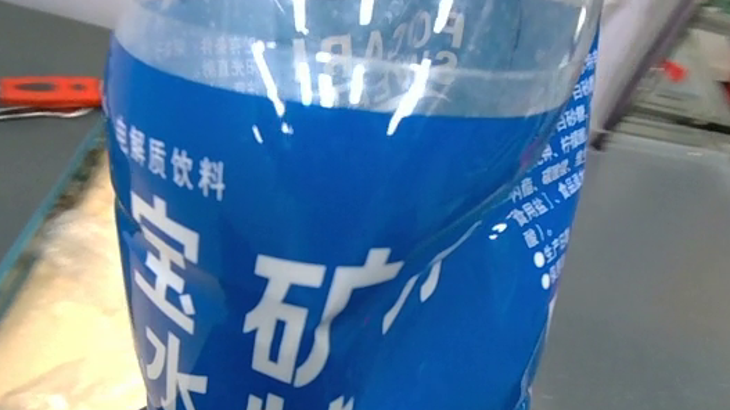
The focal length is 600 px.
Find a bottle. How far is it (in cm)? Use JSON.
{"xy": [348, 71], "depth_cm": 5.3}
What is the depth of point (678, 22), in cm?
73.0
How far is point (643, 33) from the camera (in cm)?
76.1
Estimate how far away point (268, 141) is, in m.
0.05
